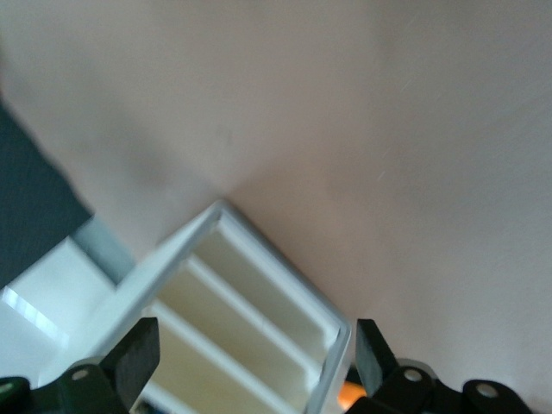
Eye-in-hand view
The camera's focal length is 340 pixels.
the surface at (404, 285) range from camera = 39 cm
closer to viewer the surface at (67, 382) vs the surface at (141, 186) = The surface at (67, 382)
less depth (the surface at (493, 108) vs the surface at (93, 47)) = The surface at (493, 108)
the surface at (492, 222) camera range = 27 cm
distance camera to the surface at (78, 112) = 49 cm
